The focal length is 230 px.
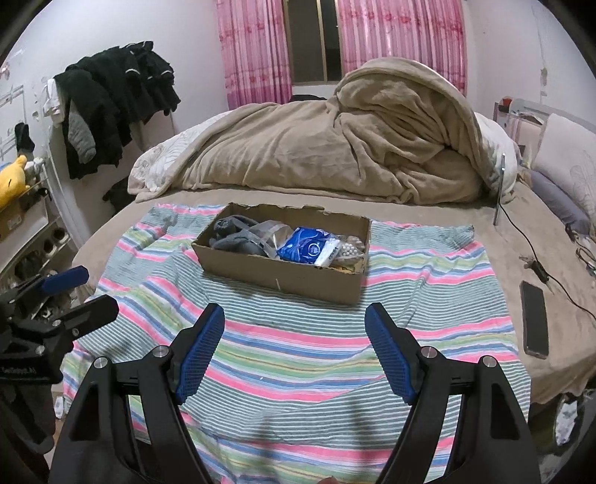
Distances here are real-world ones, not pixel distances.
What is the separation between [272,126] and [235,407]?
0.768m

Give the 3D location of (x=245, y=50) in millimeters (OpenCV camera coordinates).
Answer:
(-623, -2476, 2098)

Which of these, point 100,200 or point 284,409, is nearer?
point 284,409

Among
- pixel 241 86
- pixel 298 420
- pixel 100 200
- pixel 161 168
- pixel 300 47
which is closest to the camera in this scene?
pixel 298 420

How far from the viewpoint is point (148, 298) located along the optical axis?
0.946 feet

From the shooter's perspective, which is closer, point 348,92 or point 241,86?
point 348,92

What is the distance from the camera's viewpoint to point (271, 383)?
24.5 centimetres

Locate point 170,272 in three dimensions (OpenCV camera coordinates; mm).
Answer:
(-202, 47, 333)

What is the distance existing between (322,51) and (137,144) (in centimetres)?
238.4

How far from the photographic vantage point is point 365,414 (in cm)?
17.2

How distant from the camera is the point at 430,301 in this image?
0.935 ft

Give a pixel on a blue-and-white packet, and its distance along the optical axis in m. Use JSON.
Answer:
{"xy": [309, 248], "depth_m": 0.291}

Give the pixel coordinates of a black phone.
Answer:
(535, 320)

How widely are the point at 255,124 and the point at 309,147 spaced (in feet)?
0.899

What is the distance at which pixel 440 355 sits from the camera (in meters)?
0.068

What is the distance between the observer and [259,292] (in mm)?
326

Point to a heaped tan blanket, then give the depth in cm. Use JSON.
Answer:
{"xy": [335, 149], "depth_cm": 55.5}

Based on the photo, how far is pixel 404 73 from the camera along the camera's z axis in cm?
39.1

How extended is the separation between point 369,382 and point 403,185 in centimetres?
48.5

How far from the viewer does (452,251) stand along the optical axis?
1.200 feet

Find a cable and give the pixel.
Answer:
(536, 261)
